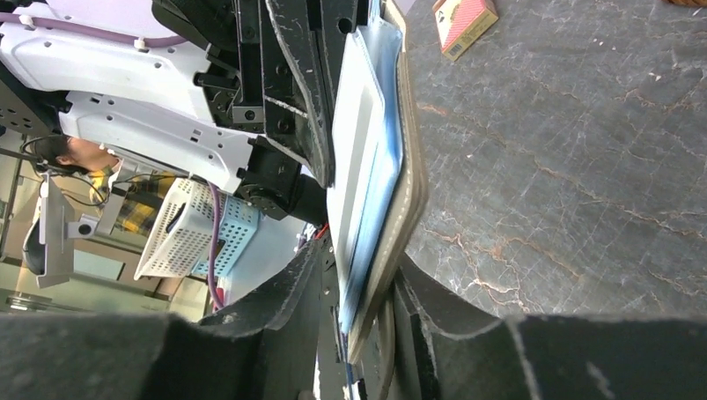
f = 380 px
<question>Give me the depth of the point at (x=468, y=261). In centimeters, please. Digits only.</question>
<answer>31.0</answer>
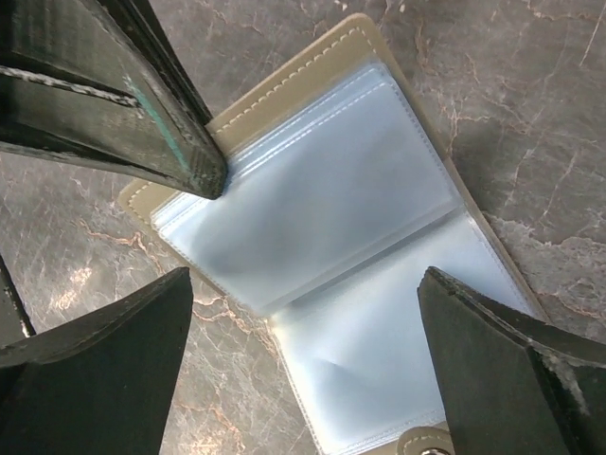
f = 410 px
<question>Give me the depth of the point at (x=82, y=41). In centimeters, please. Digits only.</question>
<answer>11.6</answer>
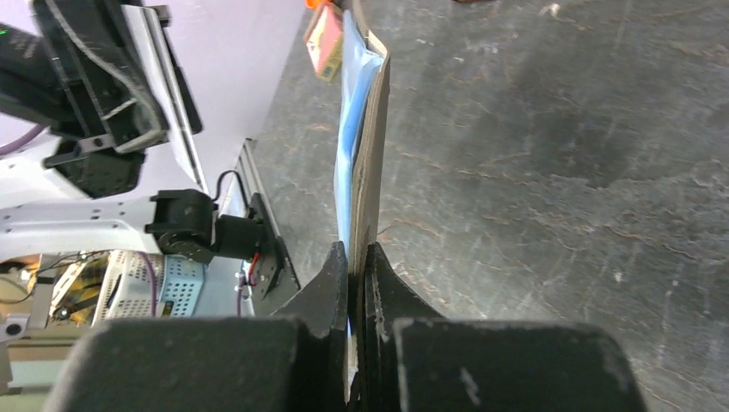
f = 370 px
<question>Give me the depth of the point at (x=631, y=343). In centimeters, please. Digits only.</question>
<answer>15.6</answer>
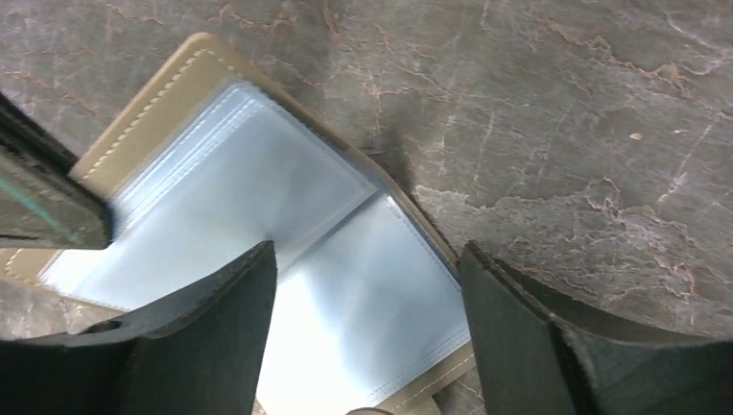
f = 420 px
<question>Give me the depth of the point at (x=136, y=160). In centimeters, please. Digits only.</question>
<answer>11.5</answer>
